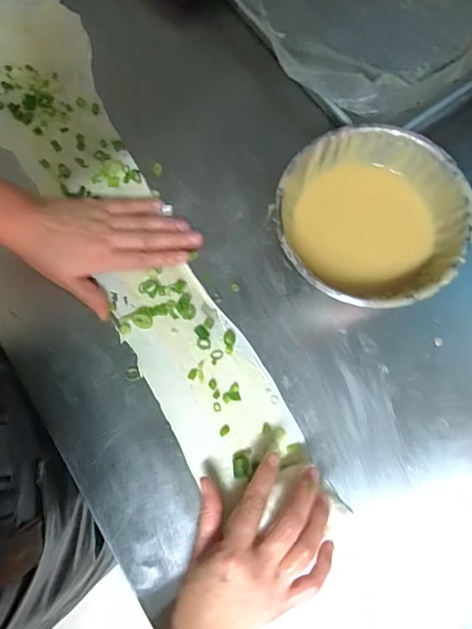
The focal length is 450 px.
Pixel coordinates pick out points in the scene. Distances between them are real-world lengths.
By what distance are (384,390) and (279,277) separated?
14.8cm

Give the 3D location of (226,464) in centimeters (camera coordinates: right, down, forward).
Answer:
(-0.9, 13.7, 41.1)

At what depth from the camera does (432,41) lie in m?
0.510

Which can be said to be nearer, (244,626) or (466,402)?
(244,626)

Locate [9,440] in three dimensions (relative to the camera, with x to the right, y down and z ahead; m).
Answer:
(-0.178, 0.099, 0.350)

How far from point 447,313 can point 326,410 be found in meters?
0.154

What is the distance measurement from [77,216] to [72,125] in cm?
13.9

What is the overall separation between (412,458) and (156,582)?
0.253m

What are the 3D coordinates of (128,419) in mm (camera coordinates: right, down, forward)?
(-102, 99, 425)

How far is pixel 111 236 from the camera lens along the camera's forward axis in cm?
43.6

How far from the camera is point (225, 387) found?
0.428 meters

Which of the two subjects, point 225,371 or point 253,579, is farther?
point 225,371

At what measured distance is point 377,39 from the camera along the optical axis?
526 millimetres

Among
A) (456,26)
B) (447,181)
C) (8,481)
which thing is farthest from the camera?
(456,26)

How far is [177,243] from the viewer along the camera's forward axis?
0.447 m

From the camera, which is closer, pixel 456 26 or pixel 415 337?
pixel 415 337

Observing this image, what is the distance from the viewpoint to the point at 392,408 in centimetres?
42.5

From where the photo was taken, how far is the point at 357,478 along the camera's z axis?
1.347 feet

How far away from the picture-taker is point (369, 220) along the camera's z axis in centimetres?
43.1

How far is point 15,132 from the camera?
0.498m

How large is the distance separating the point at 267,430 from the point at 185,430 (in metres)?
0.077

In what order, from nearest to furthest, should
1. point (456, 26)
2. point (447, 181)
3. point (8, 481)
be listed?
point (8, 481) → point (447, 181) → point (456, 26)

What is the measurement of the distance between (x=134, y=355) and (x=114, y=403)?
0.049 metres
